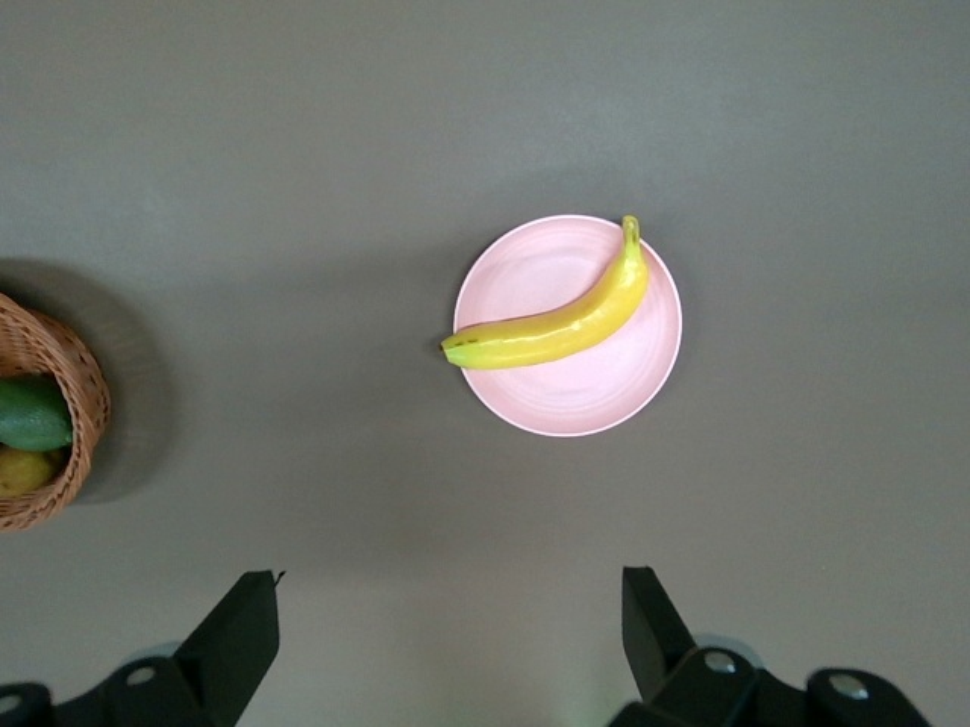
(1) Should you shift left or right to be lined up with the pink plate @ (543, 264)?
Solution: Right
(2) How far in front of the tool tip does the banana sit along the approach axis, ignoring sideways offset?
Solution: 32.7 cm
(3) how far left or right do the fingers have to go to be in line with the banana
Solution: Right 6.8 cm
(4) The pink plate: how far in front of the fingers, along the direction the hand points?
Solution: 36.7 cm
